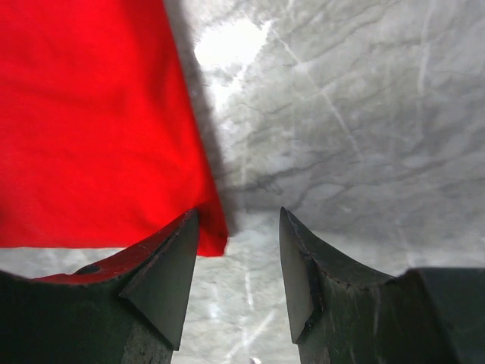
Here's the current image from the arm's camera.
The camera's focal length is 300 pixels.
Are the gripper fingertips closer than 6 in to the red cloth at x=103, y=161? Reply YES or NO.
YES

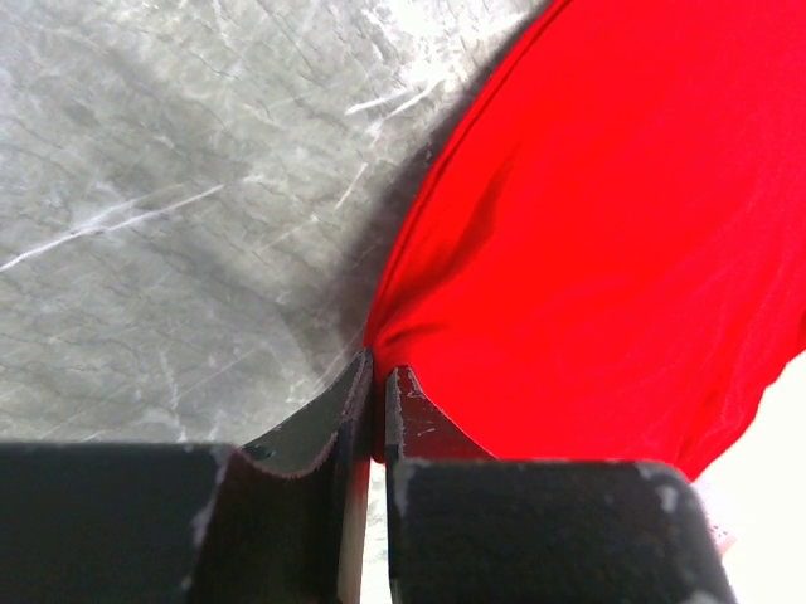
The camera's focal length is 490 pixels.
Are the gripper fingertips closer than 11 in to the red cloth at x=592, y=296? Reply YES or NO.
YES

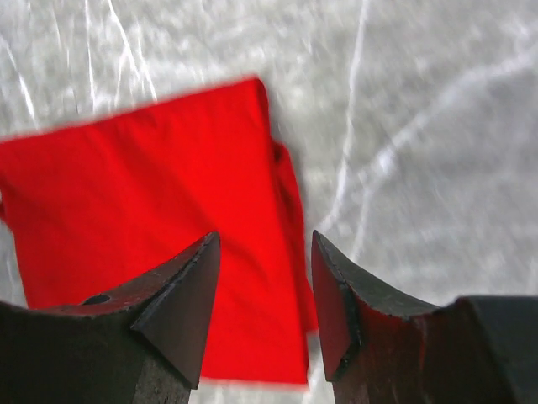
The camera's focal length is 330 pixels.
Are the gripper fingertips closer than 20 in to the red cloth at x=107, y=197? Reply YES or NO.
YES

